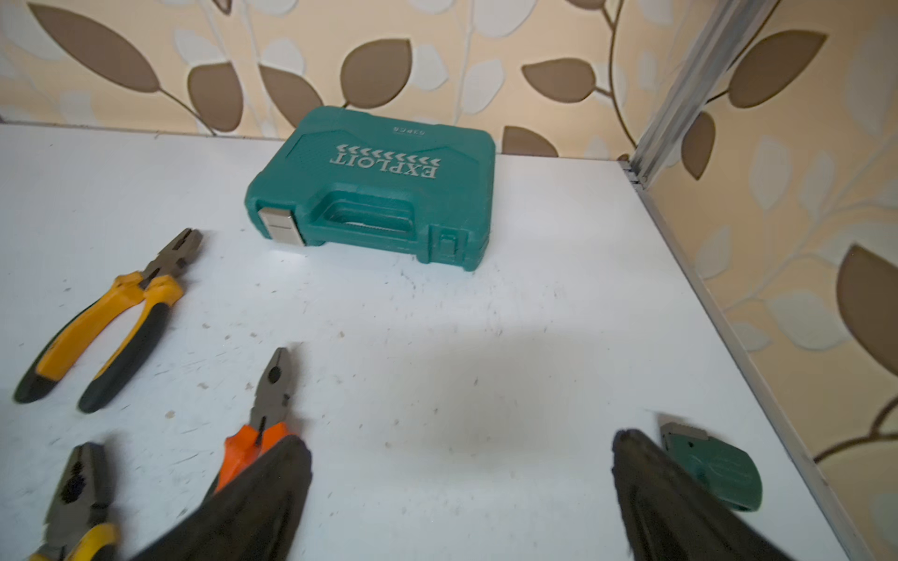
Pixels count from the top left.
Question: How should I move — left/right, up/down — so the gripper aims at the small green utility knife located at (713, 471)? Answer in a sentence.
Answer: Jog 7.3 inches to the right and 5.4 inches down.

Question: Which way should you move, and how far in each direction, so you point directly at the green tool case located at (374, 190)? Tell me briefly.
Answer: Approximately 3.7 inches to the left and 0.6 inches up.

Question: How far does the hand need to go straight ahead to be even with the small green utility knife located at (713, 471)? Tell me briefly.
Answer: 3.5 inches in the pointing direction.

